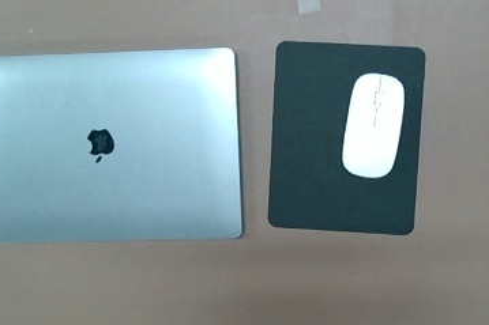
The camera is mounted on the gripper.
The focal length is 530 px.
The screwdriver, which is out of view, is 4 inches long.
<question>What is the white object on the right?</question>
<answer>It is a computer mouse.</answer>
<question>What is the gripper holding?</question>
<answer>Nothing in view</answer>
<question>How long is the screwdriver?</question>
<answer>The screwdriver is 4 inches long.</answer>
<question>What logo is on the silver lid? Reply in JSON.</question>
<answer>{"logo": "apple with a bite taken out"}</answer>
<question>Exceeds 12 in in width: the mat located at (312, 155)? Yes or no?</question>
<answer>no</answer>
